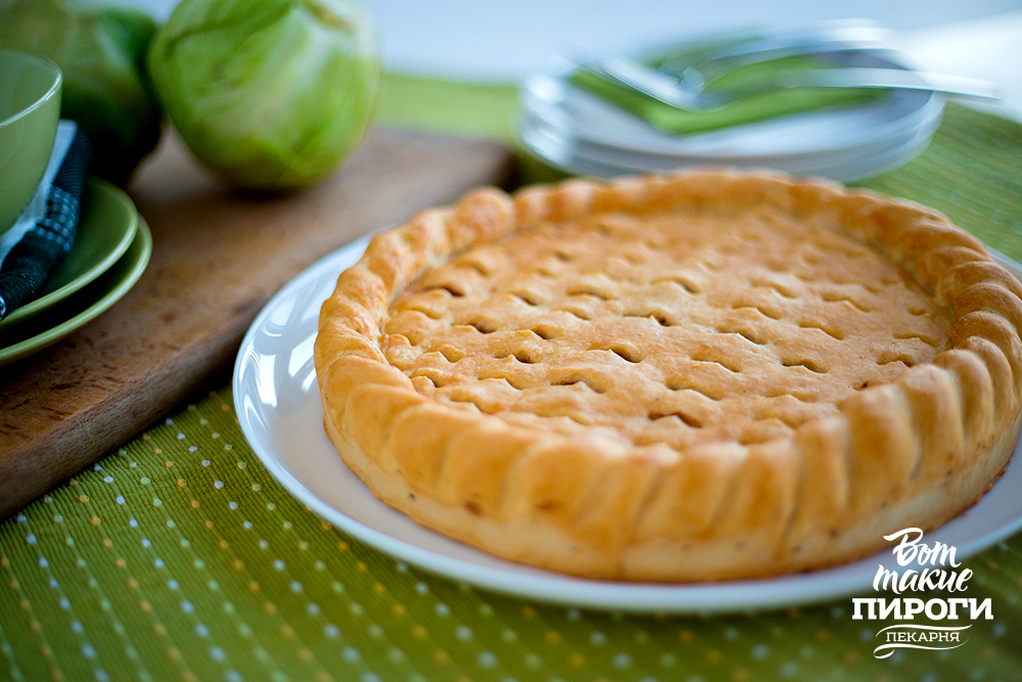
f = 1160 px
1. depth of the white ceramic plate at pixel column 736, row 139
The depth at the white ceramic plate at pixel column 736, row 139 is 513 mm.
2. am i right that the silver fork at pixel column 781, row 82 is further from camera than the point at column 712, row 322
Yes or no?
yes
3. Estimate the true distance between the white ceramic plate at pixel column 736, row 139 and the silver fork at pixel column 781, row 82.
A string stretched from the white ceramic plate at pixel column 736, row 139 to the silver fork at pixel column 781, row 82 would measure 42 mm.
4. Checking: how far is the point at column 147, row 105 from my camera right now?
The z-distance from the camera to the point at column 147, row 105 is 490 mm.
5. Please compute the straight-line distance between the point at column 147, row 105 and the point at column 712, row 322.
A straight line from the point at column 147, row 105 to the point at column 712, row 322 would be 263 mm long.
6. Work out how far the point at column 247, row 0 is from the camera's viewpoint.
Relative to the camera, the point at column 247, row 0 sits at a depth of 455 mm.
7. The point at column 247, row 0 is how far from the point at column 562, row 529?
Measured point to point, the point at column 562, row 529 and the point at column 247, row 0 are 259 mm apart.
